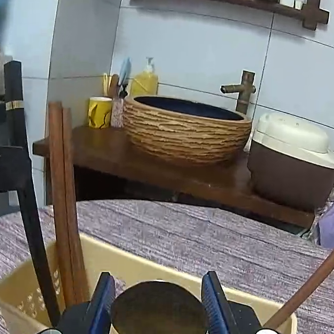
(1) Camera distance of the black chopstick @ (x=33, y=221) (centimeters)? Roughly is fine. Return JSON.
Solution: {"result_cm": 13}
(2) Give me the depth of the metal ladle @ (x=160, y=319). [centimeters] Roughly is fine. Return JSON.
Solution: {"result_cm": 10}
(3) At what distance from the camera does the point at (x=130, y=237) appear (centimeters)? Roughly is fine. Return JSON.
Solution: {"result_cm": 45}
